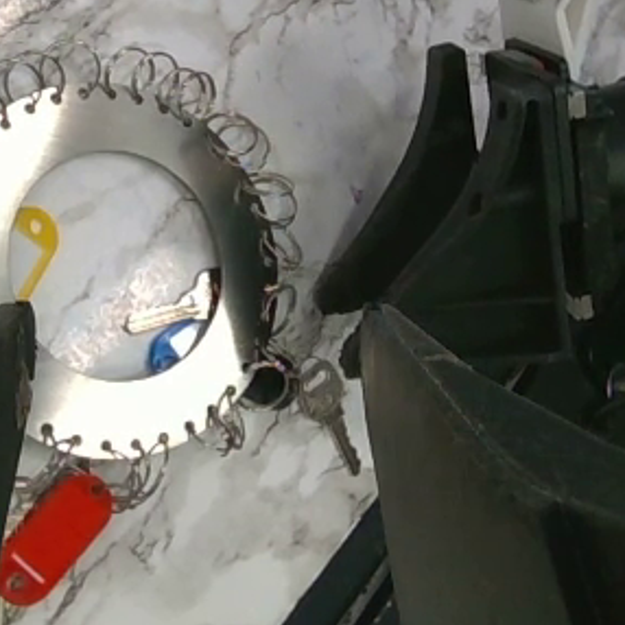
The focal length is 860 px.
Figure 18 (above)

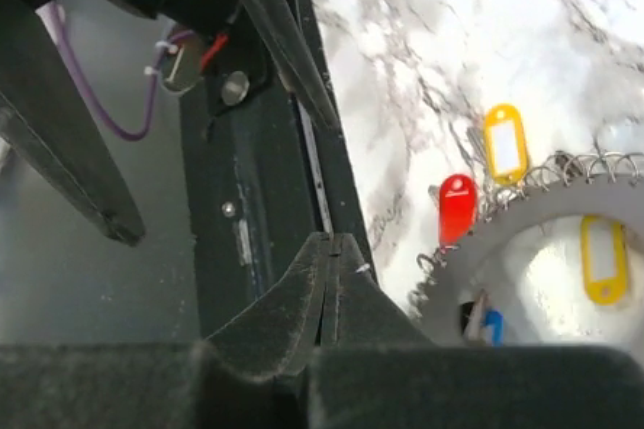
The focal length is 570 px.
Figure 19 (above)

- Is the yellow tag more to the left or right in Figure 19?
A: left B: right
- B: right
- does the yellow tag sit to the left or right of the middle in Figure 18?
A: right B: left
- B: left
